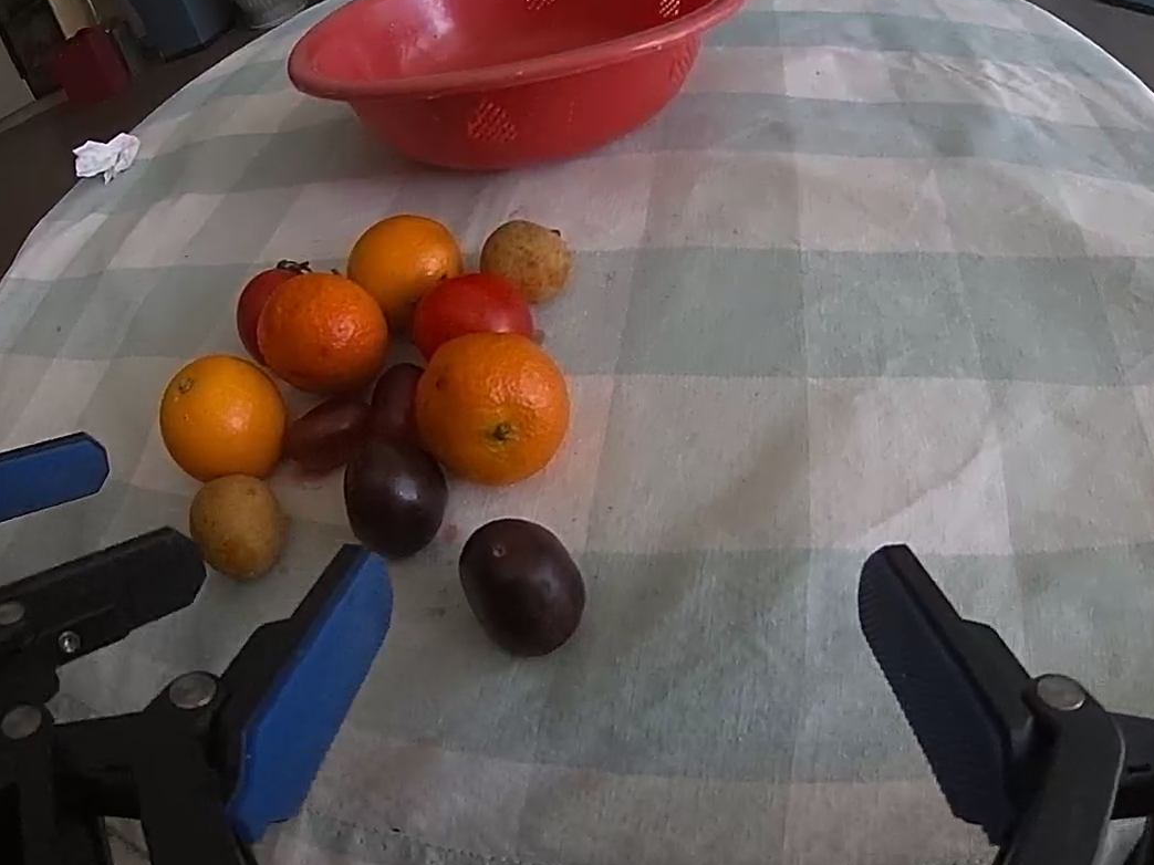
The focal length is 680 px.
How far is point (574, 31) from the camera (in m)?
0.328
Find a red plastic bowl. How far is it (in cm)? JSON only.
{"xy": [615, 49], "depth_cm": 19.6}
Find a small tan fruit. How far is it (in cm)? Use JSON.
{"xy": [234, 519], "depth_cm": 15.2}
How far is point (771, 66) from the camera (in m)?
0.300
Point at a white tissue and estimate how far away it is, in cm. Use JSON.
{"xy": [99, 159], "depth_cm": 32.5}
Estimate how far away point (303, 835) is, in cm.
11.3
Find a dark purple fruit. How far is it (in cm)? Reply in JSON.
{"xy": [517, 573], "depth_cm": 13.2}
